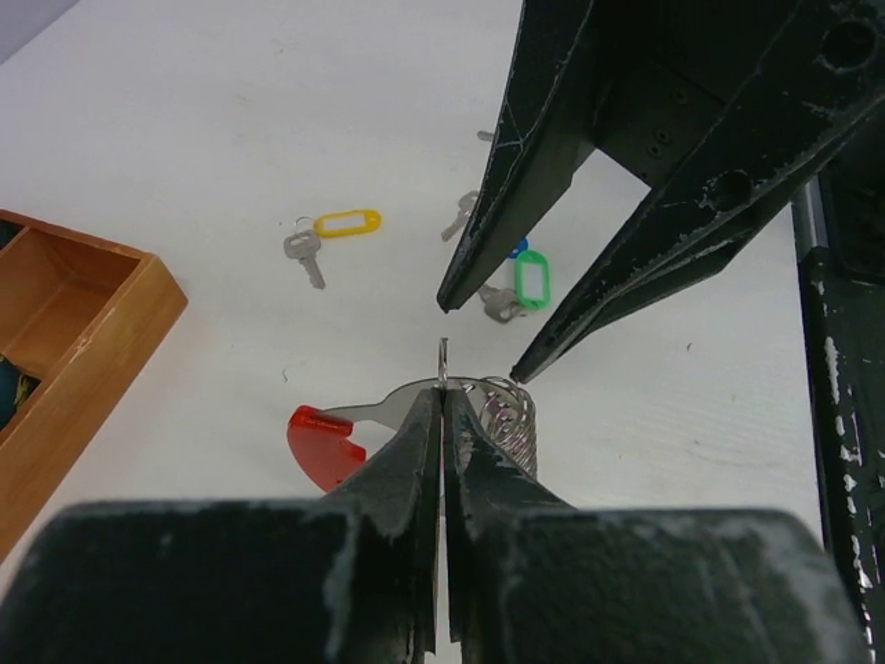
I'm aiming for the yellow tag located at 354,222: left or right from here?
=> Left.
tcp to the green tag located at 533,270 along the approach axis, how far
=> ~18.1 centimeters.
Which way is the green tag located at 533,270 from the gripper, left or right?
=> Right.
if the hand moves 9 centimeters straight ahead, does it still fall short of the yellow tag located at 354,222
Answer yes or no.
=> Yes.
